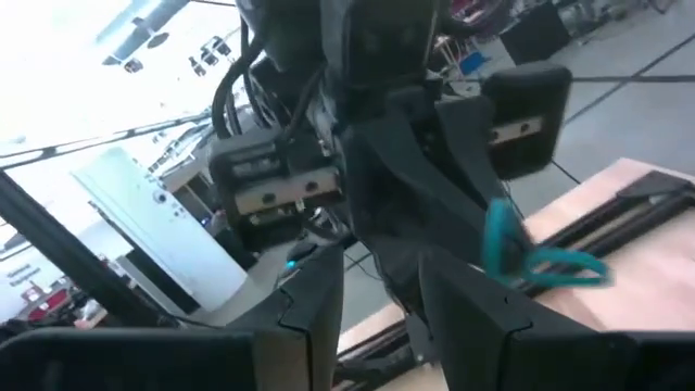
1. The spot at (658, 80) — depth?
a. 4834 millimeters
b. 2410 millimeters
b
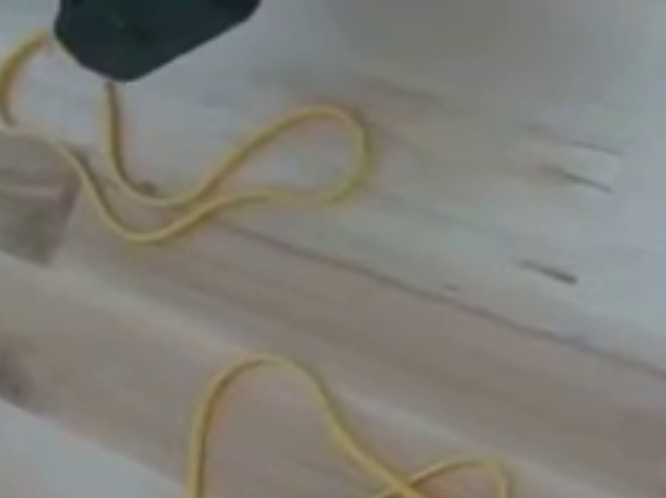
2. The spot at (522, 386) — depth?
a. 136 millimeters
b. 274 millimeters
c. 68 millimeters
b
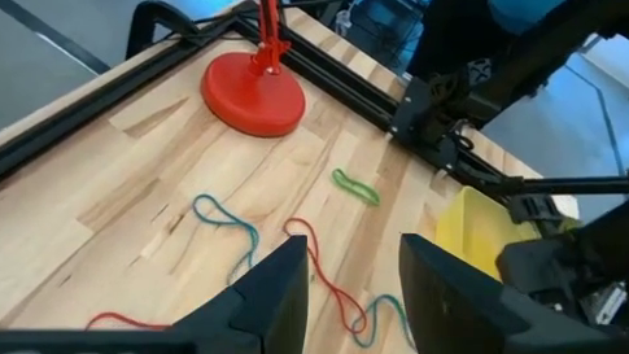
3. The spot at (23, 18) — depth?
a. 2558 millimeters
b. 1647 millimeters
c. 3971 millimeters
b
